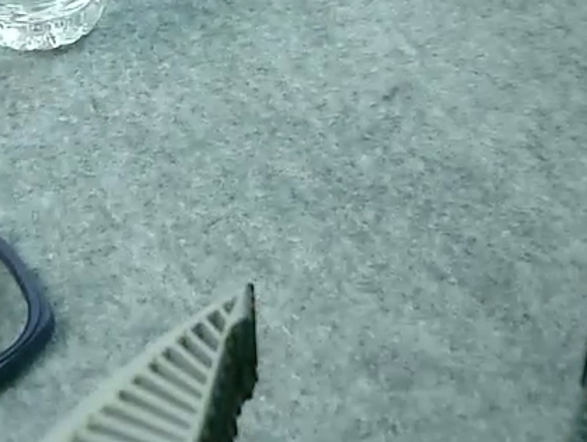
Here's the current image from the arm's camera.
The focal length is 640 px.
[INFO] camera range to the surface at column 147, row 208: 185 mm
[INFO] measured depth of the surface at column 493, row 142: 219 mm
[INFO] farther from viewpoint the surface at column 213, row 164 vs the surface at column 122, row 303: the surface at column 213, row 164
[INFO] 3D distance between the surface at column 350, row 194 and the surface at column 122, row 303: 75 mm
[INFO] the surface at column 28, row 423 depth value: 153 mm
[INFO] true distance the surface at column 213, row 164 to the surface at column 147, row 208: 25 mm
